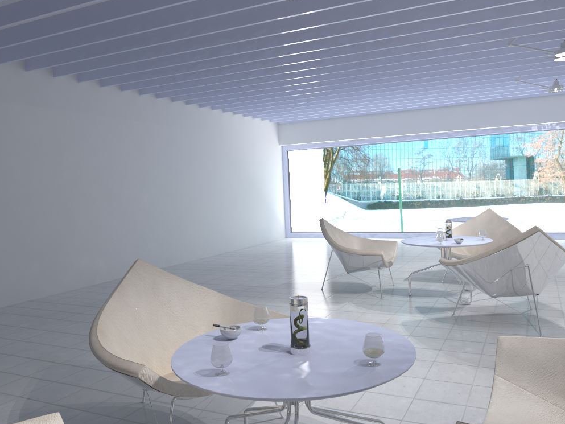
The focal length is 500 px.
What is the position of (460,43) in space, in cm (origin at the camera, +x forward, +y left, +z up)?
(510, -180, 170)

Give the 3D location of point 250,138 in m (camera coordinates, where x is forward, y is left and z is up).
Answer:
(9.70, 0.62, 1.42)

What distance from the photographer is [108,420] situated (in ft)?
8.04

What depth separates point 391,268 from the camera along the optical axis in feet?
21.3

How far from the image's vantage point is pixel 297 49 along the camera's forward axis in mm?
5135

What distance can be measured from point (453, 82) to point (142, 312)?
6082 millimetres

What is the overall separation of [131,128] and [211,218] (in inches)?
88.5

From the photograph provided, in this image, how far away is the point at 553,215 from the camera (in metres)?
10.1

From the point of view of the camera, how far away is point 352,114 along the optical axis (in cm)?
999

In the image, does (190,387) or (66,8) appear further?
(66,8)

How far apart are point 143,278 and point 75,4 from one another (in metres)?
2.25

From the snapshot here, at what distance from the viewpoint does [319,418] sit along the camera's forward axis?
237cm

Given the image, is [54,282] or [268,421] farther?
[54,282]

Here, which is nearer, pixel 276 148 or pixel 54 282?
pixel 54 282

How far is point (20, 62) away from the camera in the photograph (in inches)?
212

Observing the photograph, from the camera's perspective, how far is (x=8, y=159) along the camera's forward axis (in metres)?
5.24

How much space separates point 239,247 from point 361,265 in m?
4.69

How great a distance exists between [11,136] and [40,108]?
493mm

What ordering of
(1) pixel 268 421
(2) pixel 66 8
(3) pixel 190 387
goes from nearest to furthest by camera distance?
(3) pixel 190 387 → (1) pixel 268 421 → (2) pixel 66 8

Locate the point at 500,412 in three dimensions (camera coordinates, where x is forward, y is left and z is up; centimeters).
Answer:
(170, -74, -68)

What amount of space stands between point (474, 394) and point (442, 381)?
22cm

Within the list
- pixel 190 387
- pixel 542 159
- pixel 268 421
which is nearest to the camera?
pixel 190 387

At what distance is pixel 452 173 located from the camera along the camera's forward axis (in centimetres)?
1094
